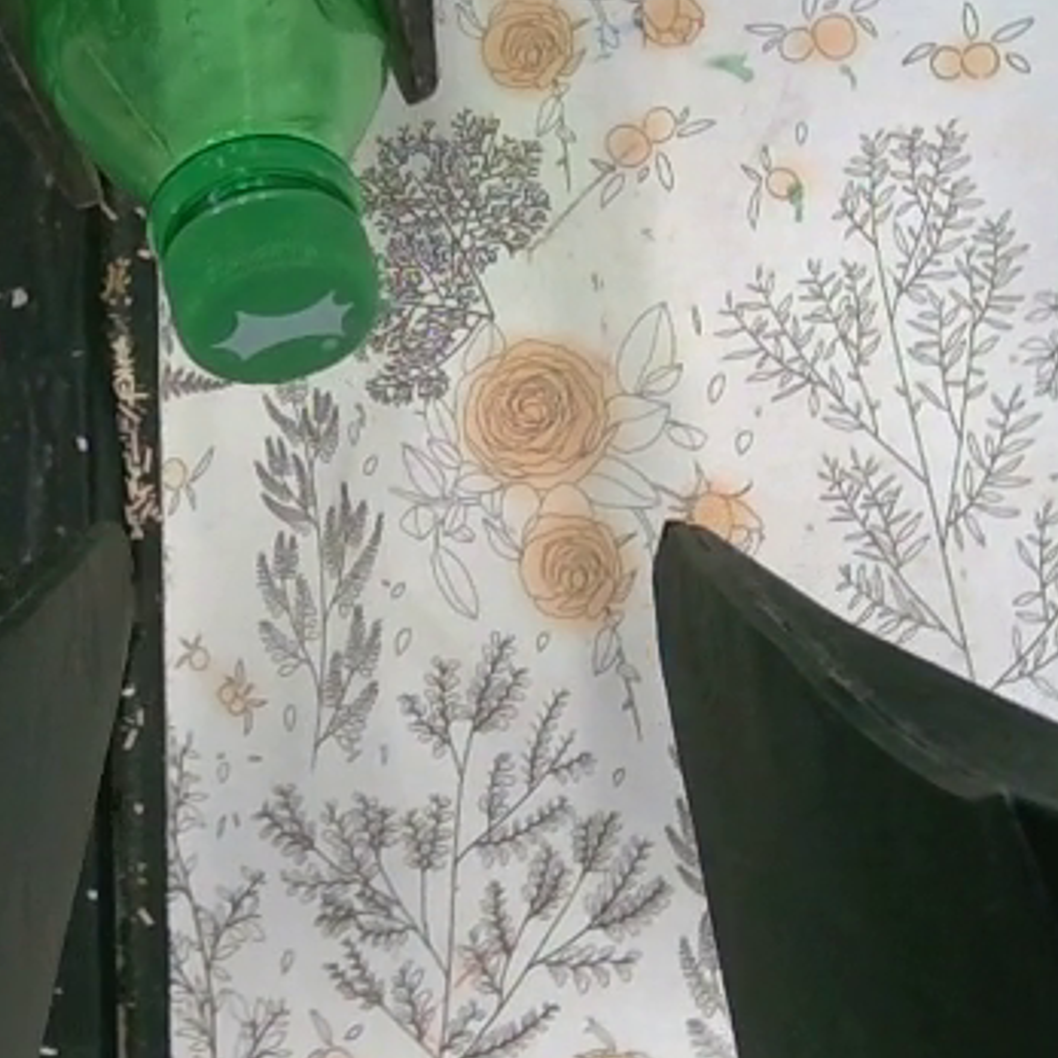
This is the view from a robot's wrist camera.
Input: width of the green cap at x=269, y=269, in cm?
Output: 2.8 centimeters
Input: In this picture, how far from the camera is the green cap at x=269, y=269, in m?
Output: 0.159 meters
